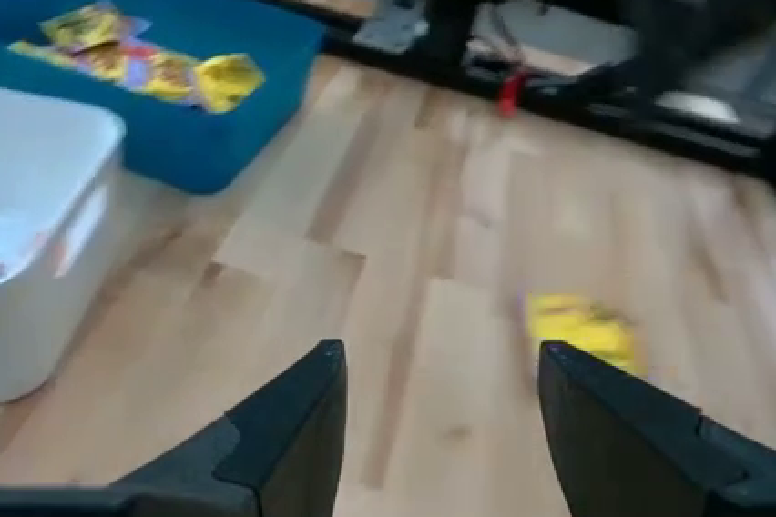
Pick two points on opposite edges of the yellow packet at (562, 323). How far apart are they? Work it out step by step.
Actual size: about 7.2 cm
Opposite edges: (525, 314), (633, 342)
Size in the image = sqrt((633 - 525)^2 + (342 - 314)^2) = 112 px
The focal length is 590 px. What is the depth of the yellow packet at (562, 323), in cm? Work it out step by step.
Depth = focal length * actual size / size in the image = 590 * 7.2 / 112 = 37.9 cm
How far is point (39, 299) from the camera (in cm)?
24.4
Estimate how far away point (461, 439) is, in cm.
30.3
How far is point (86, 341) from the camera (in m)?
0.299
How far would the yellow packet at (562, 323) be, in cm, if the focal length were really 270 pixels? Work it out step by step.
Depth = focal length * actual size / size in the image = 270 * 7.2 / 112 = 17.4 cm
